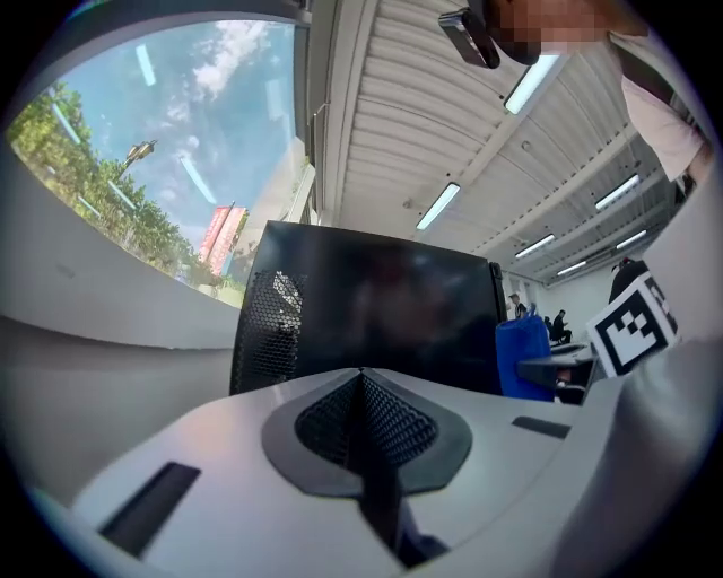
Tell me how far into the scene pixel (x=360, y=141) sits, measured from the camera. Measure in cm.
approximately 200.1cm
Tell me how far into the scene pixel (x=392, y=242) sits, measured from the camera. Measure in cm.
approximately 21.8cm
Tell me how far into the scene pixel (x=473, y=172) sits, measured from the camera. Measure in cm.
approximately 206.5cm
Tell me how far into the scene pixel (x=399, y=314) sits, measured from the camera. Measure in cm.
approximately 19.0cm
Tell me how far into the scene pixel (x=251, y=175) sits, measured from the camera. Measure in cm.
approximately 93.3cm
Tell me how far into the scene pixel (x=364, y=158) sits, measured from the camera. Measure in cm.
approximately 226.4cm
